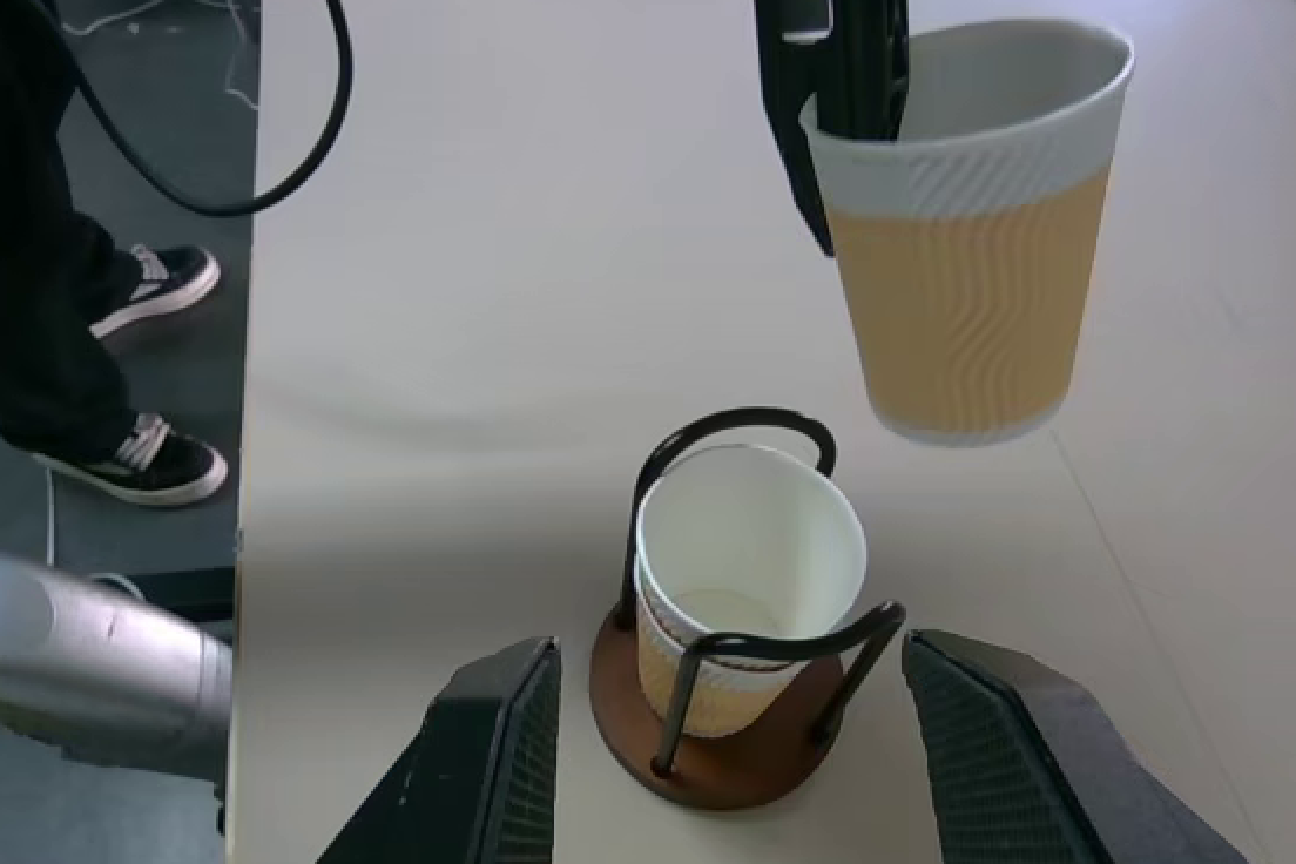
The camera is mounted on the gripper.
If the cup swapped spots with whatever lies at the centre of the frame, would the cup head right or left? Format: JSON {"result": "left"}
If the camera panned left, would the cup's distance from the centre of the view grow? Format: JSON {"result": "yes"}
